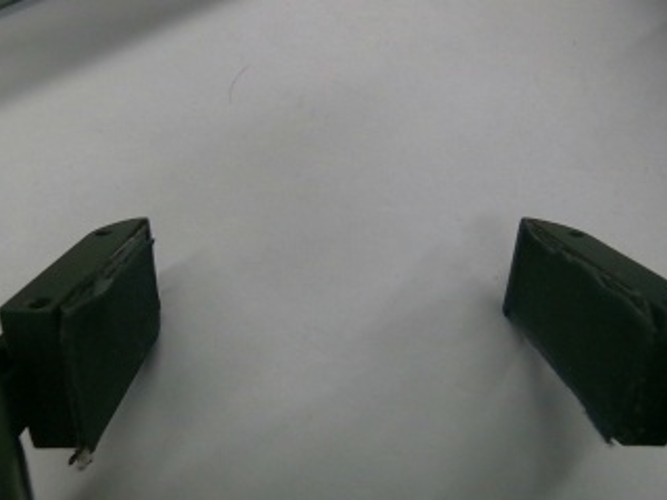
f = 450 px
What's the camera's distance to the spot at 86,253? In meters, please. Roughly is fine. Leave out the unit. 0.07
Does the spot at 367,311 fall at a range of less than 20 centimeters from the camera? Yep.
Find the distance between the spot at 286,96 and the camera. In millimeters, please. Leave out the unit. 131
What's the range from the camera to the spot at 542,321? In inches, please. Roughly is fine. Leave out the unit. 3
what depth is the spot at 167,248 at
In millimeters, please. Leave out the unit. 108
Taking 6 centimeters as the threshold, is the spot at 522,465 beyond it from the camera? Yep.
